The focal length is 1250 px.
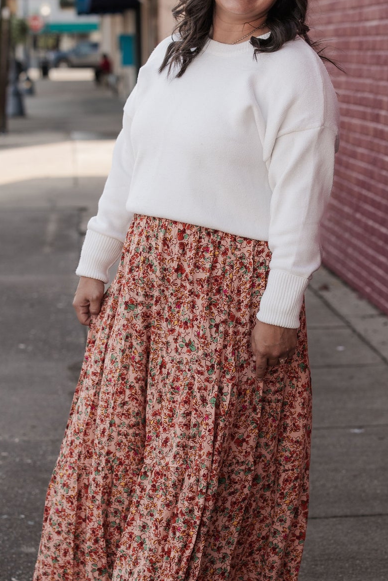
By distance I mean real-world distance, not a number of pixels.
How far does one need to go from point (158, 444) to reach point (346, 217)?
5.90 metres

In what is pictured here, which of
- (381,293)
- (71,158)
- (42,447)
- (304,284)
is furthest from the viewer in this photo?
(71,158)

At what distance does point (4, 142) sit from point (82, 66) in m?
46.3

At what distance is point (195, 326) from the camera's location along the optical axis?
2.85 metres

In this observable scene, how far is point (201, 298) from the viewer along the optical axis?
2845 millimetres

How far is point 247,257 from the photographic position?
112 inches

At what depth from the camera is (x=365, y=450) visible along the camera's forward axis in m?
5.04

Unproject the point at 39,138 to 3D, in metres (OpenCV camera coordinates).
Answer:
(-2.76, -2.72, 22.38)

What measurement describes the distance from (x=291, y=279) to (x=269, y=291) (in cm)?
6

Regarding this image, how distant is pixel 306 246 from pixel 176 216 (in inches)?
12.3

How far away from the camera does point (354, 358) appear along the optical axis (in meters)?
6.52

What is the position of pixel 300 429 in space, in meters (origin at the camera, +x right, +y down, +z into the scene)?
(0.25, 0.33, 2.97)

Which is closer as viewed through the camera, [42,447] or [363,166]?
[42,447]

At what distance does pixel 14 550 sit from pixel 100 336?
1397 millimetres

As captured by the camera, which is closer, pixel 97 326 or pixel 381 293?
pixel 97 326

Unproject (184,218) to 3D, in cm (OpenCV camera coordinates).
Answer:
(-2, -16, 283)

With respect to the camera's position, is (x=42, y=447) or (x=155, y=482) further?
(x=42, y=447)

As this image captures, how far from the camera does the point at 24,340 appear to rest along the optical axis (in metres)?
7.04

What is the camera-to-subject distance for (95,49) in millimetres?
66417

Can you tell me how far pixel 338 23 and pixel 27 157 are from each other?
1059 centimetres

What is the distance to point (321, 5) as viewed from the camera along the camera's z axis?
9.26 m

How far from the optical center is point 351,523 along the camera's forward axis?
4.30m

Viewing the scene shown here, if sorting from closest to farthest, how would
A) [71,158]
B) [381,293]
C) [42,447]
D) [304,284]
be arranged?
[304,284] < [42,447] < [381,293] < [71,158]
